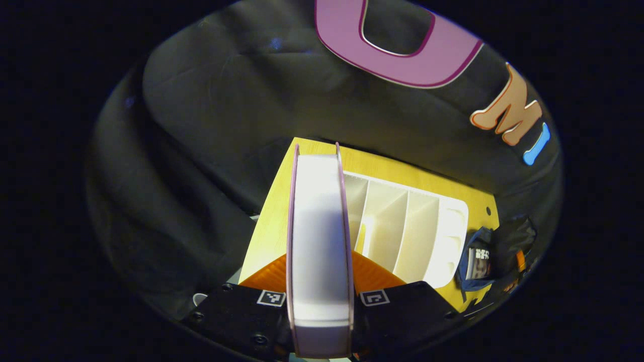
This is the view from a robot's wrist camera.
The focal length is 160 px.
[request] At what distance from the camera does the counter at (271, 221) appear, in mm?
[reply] About 354 mm.
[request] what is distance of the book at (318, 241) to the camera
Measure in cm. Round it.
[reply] The depth is 10 cm.
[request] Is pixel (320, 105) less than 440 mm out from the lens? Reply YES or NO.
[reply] YES
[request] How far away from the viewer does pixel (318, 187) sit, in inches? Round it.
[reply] Maybe 5 in.
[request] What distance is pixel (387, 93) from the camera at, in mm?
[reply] That's 259 mm.
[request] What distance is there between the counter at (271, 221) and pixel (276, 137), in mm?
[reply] Estimated: 260 mm.
